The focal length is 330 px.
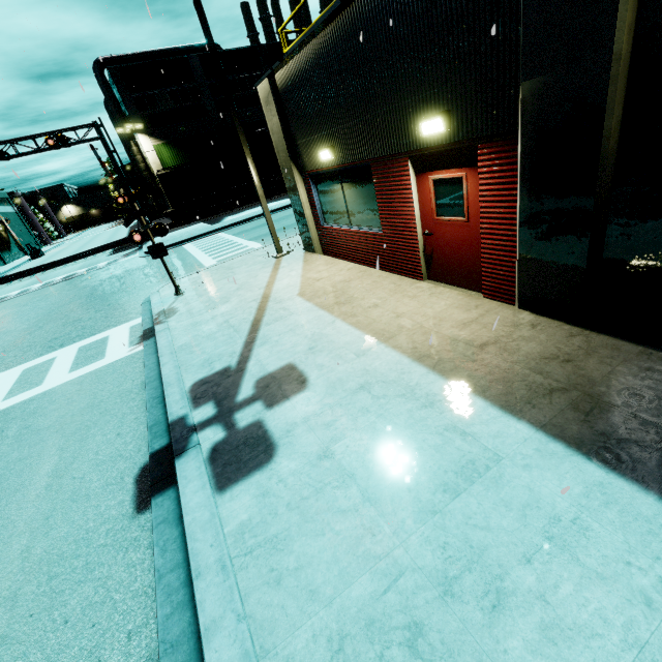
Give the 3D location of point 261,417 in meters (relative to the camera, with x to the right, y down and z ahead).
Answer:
(-0.94, 1.16, 4.46)

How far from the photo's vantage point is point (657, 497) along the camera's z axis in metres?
2.51

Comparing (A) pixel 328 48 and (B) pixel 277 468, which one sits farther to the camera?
(A) pixel 328 48

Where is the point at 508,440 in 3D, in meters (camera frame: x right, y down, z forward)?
(1.74, 1.07, 3.24)

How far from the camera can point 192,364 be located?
6297 mm

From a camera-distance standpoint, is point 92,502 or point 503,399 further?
point 92,502

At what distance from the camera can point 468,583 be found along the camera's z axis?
2.34 metres

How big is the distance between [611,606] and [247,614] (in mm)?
2457

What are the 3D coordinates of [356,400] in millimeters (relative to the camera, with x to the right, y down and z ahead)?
(327, 901, 4273)

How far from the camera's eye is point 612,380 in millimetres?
3549

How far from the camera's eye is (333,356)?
5.32 meters

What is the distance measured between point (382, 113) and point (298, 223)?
5.48 m

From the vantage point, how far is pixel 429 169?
5.89 meters

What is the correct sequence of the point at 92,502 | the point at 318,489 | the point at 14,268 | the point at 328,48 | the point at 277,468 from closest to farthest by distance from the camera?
the point at 318,489, the point at 277,468, the point at 92,502, the point at 328,48, the point at 14,268

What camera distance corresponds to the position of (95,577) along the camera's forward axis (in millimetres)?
3355

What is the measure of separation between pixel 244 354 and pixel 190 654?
417 centimetres

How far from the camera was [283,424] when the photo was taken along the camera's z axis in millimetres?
4227

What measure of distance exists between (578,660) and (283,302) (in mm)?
7015

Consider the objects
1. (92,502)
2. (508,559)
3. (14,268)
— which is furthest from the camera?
(14,268)

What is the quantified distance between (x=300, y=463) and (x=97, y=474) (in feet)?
10.5

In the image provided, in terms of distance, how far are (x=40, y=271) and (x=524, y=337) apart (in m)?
36.3

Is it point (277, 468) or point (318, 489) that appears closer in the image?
point (318, 489)

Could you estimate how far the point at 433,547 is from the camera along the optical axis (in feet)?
8.48
